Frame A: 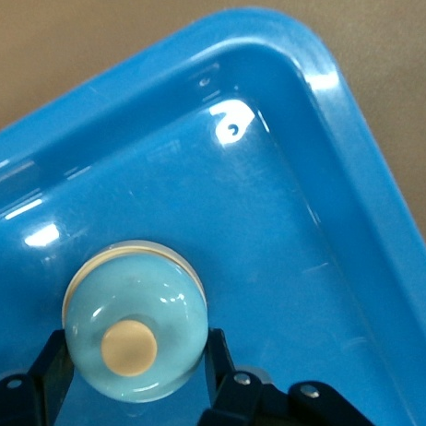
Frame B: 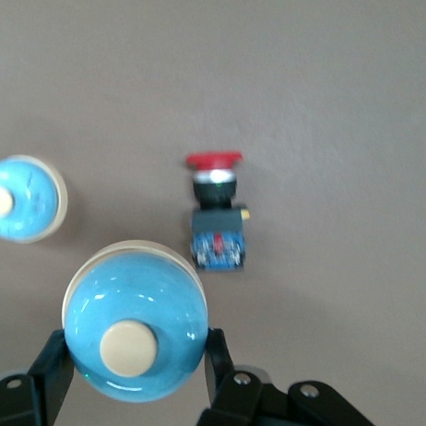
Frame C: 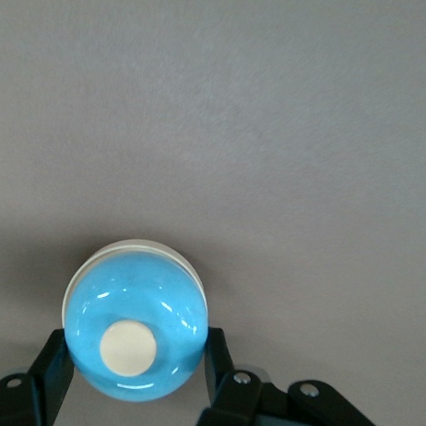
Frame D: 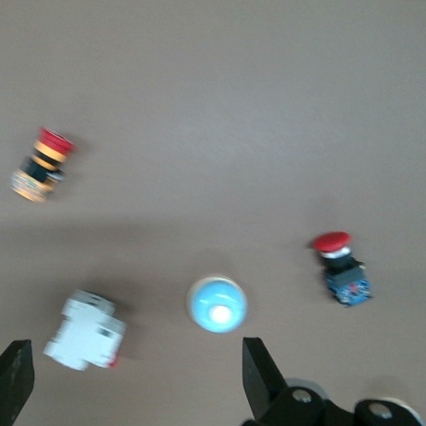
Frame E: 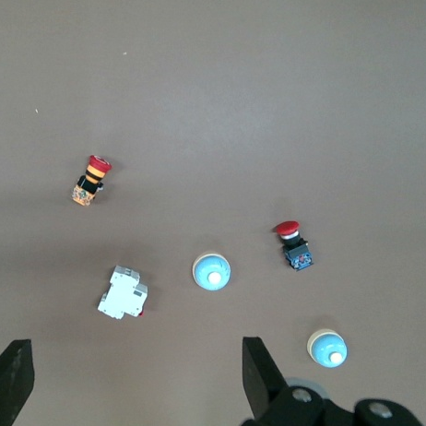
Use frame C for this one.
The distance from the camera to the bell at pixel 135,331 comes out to 12.5 cm.
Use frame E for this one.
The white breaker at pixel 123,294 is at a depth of 58.9 cm.
